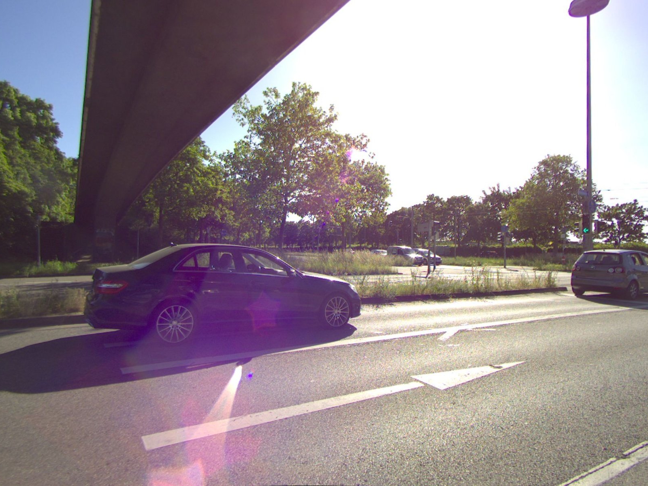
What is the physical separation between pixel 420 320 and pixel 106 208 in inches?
1125

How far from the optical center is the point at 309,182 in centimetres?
2291

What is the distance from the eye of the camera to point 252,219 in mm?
47881

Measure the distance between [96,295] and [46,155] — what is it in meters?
49.4

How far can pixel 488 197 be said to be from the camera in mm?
74707

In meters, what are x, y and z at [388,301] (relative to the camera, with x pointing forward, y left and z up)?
(10.10, -1.61, -1.41)

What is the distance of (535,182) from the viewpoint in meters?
50.4

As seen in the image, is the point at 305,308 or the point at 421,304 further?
the point at 421,304

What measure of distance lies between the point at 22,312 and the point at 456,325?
7778 mm

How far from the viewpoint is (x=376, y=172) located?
3435cm

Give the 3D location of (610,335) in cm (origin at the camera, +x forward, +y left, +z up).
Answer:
(688, -481, -149)

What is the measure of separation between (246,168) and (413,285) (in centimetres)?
1278

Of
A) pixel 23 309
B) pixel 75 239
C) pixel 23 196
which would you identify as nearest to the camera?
pixel 23 309

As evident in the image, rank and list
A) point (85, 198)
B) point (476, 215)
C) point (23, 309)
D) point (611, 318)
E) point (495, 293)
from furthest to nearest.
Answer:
point (476, 215) > point (85, 198) > point (495, 293) > point (611, 318) > point (23, 309)

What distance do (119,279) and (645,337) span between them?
8.37 metres

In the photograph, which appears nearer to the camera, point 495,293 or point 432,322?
point 432,322

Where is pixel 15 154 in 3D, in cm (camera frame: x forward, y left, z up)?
(2845, 2261, 620)

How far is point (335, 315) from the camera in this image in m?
8.02

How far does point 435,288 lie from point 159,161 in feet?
52.4

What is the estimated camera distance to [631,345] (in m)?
6.20

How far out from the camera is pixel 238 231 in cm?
5922

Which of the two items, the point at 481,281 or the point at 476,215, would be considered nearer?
the point at 481,281

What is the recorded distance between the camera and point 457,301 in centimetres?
1043
